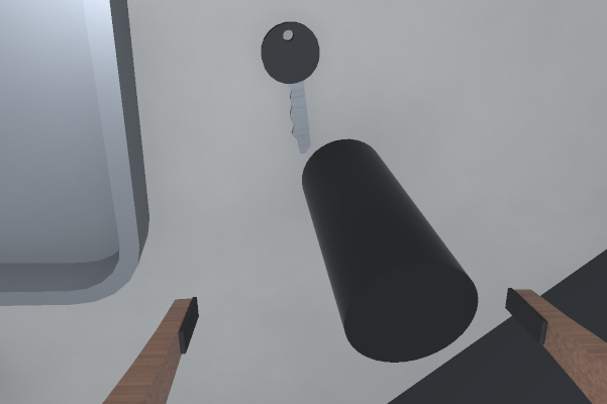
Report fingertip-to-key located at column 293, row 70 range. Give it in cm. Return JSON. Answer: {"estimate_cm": 8.8}
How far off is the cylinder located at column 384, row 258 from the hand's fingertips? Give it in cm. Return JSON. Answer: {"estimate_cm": 2.9}
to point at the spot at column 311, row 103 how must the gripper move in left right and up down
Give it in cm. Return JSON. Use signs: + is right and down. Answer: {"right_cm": -1.0, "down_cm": -5.8}
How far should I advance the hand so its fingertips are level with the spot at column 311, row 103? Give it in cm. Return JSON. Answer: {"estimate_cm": 5.6}
